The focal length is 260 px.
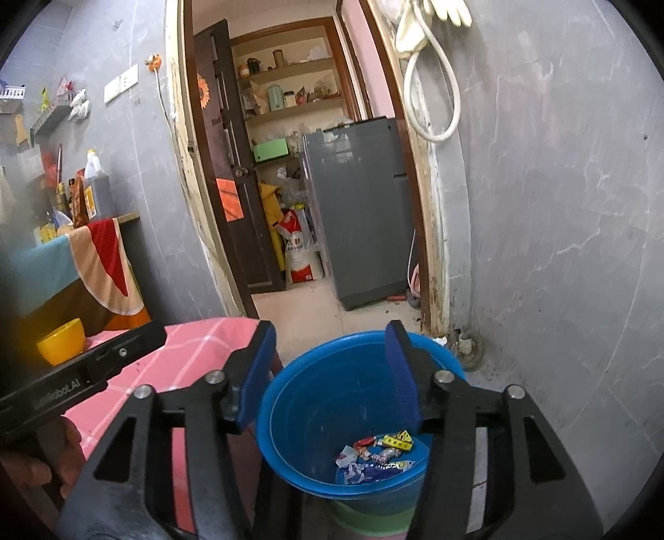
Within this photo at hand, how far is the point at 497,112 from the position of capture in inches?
16.79

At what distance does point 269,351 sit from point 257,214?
4.912 feet

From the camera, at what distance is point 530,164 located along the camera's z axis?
38.4cm

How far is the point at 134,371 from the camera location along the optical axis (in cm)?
27.3

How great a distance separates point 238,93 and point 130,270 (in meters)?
1.298

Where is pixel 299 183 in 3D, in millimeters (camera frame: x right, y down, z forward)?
(-182, -523, 1593)

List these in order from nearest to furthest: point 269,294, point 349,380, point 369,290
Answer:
point 349,380 < point 369,290 < point 269,294

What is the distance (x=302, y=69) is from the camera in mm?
1606

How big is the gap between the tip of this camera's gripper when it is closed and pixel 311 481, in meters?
0.185

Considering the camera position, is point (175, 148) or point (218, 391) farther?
point (175, 148)

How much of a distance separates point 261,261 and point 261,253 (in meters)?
0.059

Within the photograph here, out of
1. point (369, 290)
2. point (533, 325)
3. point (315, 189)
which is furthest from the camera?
point (369, 290)

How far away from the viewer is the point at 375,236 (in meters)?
1.132

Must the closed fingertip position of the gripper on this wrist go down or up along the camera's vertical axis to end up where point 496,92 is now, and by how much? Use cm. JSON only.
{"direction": "up", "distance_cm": 43.9}

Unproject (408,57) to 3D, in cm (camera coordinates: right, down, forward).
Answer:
(20.9, -53.5, 47.4)

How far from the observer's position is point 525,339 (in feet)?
1.666

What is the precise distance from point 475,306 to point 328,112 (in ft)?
5.801

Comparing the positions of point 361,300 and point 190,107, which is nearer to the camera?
point 190,107

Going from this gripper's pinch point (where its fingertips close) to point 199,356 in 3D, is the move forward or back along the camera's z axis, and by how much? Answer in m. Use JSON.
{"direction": "forward", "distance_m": 0.144}

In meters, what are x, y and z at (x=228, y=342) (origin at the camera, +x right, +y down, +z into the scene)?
(-0.135, 0.107, 0.319)

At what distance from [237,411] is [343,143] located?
108.0 centimetres

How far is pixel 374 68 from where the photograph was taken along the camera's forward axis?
1.191 meters

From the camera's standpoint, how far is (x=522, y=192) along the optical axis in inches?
17.51

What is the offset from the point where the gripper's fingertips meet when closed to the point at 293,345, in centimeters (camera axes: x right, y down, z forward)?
(-15.6, 33.3, 97.7)

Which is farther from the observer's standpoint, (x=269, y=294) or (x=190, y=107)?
(x=269, y=294)

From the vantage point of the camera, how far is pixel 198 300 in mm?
779

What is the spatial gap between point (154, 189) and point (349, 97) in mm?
1578
